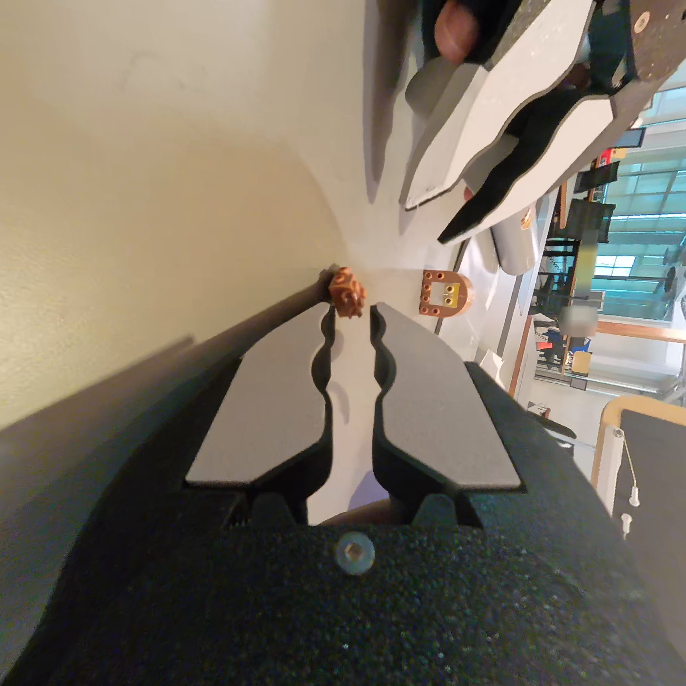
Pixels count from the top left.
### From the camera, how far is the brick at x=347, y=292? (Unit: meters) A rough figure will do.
The distance between the lens and the brick at x=347, y=292 is 0.13 meters.

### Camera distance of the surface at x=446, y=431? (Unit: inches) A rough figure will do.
The distance between the lens and the surface at x=446, y=431 is 3 inches.

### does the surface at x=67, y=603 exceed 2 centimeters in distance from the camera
Yes

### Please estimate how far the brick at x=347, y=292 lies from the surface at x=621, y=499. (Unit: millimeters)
The surface at x=621, y=499 lies at a distance from the brick at x=347, y=292 of about 544 millimeters.

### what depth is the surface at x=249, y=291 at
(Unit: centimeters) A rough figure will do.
The surface at x=249, y=291 is at a depth of 11 centimeters.

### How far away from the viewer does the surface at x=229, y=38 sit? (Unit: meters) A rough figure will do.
In camera coordinates, the surface at x=229, y=38 has a depth of 0.09 meters.

